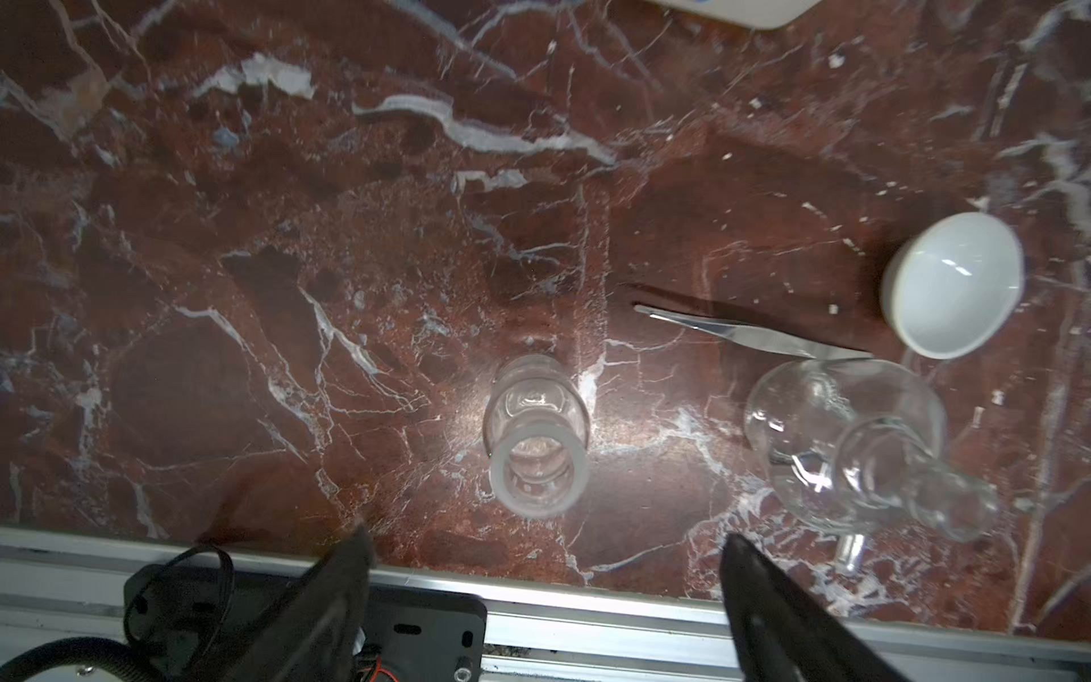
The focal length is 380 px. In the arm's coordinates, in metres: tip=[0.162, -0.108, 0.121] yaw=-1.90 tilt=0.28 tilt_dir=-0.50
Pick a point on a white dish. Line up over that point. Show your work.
White dish: at (952, 280)
Where the gripper would land: (532, 461)
Error right in the image: about 0.214 m
Error up in the image: about 0.059 m
Image right, in the arm's axes = (cos(yaw), sin(yaw)) = (cos(-1.90), sin(-1.90)) = (-0.323, -0.946)
Image up, in the arm's axes = (-sin(yaw), cos(yaw)) = (0.946, -0.323)
Move = error right * image right + error up * image up = 0.214 * (-0.323, -0.946) + 0.059 * (0.946, -0.323) = (-0.013, -0.222) m
New position = tip + move = (0.162, -0.108) + (-0.013, -0.222) = (0.149, -0.330) m
Length of the move = sqrt((-0.013)^2 + (-0.222)^2) = 0.222 m
Lined up before moving (within 0.02 m)? 0.222 >= 0.02, so no
